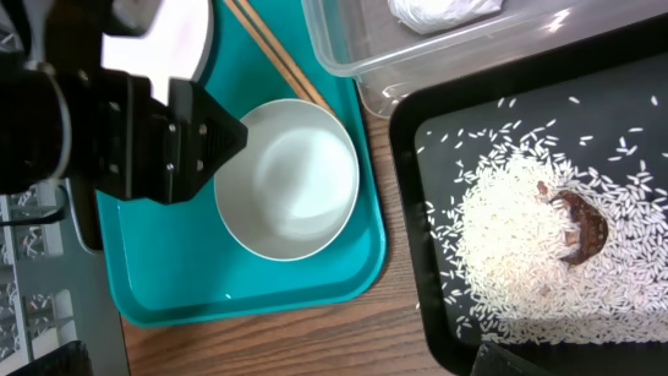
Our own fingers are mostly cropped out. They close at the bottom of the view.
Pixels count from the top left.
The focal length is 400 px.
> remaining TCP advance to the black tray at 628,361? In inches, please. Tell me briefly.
4.2 in in the pointing direction.
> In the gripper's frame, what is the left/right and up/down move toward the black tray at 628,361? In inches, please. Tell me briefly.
Go 8.1 in right and 4.0 in down.
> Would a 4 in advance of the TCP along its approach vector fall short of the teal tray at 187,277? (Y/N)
Y.
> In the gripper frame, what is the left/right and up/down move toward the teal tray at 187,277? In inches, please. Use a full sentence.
It's 3.8 in left and 5.9 in down in the gripper's frame.
